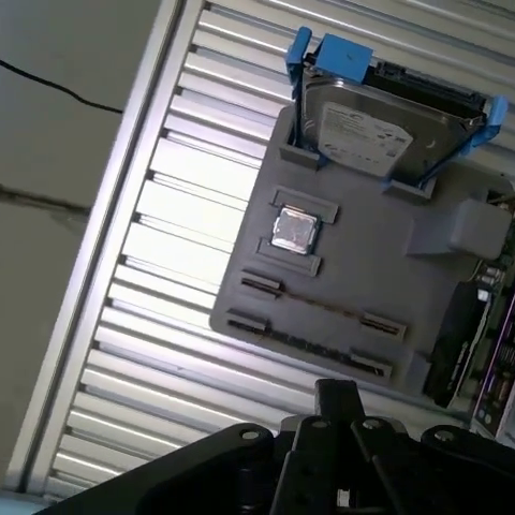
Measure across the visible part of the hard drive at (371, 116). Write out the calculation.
Physical span: about 9.8 cm
Edge pixels: (302, 92), (459, 147)
Span in pixels = sqrt((459 - 302)^2 + (147 - 92)^2) = 166 px
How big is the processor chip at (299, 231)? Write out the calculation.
Physical span: about 3.6 cm
Edge pixels: (274, 223), (315, 236)
Span in pixels = sqrt((315 - 274)^2 + (236 - 223)^2) = 43 px
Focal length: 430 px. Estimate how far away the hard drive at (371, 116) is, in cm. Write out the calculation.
Depth = focal length * physical span / span in pixels = 430 * 9.8 / 166 = 25.4 cm
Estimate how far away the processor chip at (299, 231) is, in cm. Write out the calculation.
Depth = focal length * physical span / span in pixels = 430 * 3.6 / 43 = 36.0 cm
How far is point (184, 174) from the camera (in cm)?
37.2
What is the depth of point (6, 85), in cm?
115.2
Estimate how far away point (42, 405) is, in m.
0.368
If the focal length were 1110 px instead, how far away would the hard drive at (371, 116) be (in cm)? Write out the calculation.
Depth = focal length * physical span / span in pixels = 1110 * 9.8 / 166 = 65.5 cm
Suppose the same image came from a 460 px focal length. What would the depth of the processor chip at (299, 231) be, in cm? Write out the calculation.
Depth = focal length * physical span / span in pixels = 460 * 3.6 / 43 = 38.5 cm
